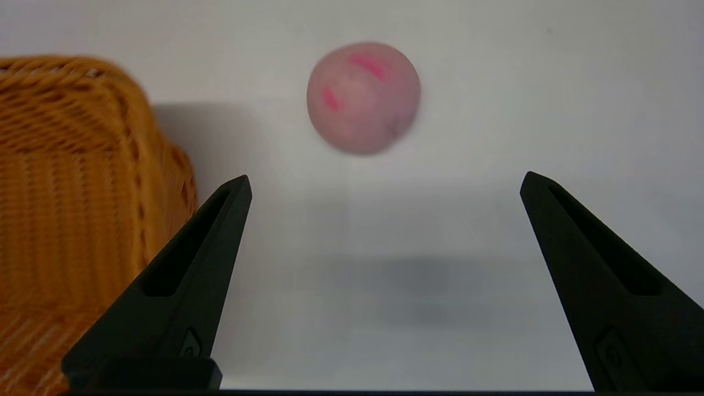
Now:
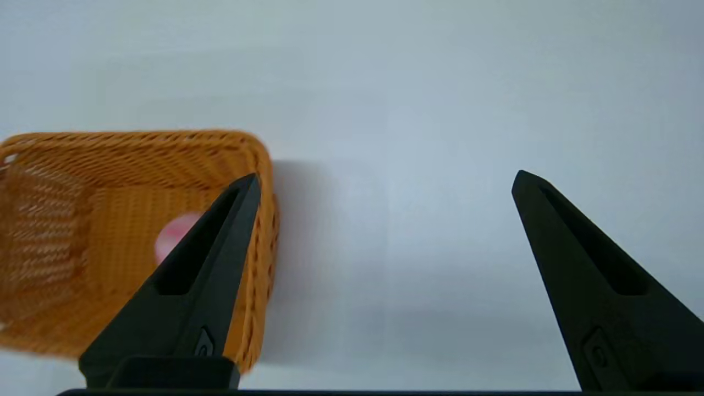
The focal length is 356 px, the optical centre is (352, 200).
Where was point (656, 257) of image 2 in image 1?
[686, 212]
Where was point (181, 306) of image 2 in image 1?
on the gripper
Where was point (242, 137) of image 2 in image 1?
[96, 68]
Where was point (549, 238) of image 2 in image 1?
on the gripper
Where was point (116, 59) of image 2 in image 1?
out of view
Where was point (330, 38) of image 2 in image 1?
out of view
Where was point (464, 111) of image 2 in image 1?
[448, 21]
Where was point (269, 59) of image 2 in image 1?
out of view
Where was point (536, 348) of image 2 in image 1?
[536, 329]
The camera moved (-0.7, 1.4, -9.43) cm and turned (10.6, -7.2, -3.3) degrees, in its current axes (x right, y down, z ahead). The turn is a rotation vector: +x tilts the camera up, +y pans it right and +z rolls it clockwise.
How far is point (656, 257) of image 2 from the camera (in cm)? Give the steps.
In image 1: (686, 212)
Lens distortion: small
Corrected for the turn = (686, 212) rotated by (-10.6, 7.2, 3.3) degrees = (792, 310)
Parallax in x = 792 - 656 = 136 px
Pixels from centre = 792 - 352 = 440 px
Depth = (focal length * move right - pixels from centre * move ahead) / parallax = (356 * (-0.7) - 440 * (-9.43)) / 136 = (-249.2 - (-4149.2)) / 136 = 3900 / 136 = 28.7 cm
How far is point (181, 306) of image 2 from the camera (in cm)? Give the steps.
In image 1: it moves with the camera, so can't triangulate
Depth by eye ~ 7.7 cm
